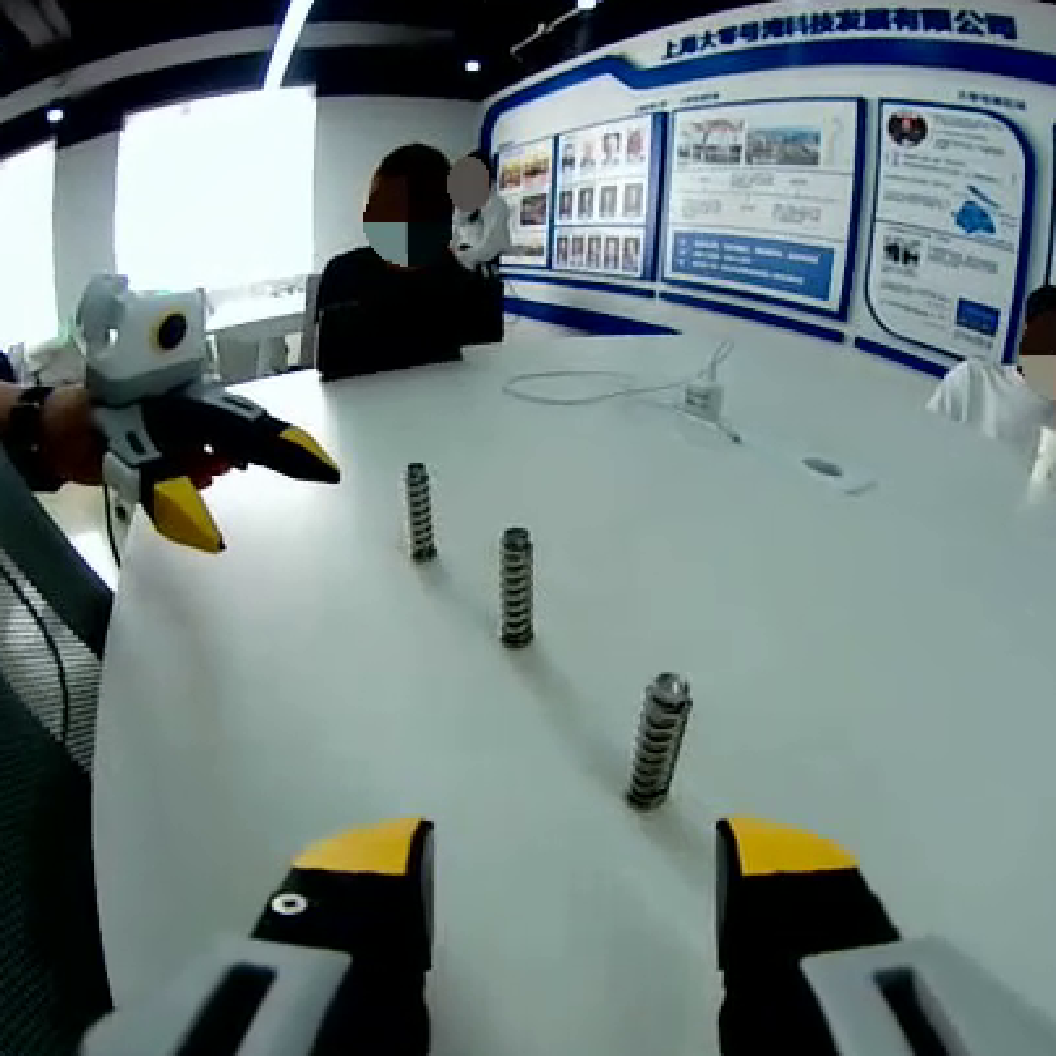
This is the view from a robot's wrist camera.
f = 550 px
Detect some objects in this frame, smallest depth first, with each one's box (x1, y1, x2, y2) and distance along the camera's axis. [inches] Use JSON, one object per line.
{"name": "metal spring", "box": [627, 672, 693, 810], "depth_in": 6.2}
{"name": "metal spring", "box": [499, 528, 533, 648], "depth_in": 9.4}
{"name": "metal spring", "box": [405, 463, 437, 562], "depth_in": 11.5}
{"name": "white power adapter", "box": [682, 379, 724, 423], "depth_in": 22.8}

